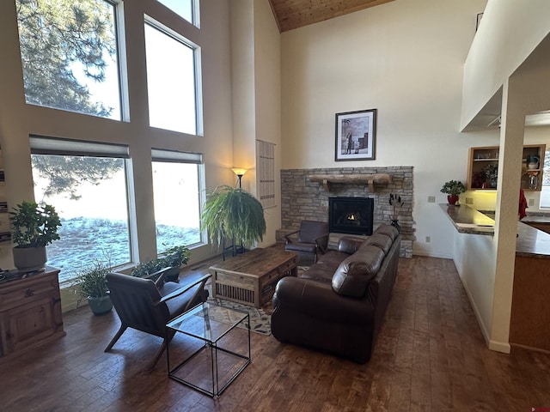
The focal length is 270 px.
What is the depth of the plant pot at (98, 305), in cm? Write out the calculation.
Edges: (88, 305), (112, 305)
True size ≈ 27.4 cm
Apparent size = 112 - 88 = 24 px
Distance from the camera = focal length * true size / apparent size = 270 * 27.4 / 24 = 308.2 cm
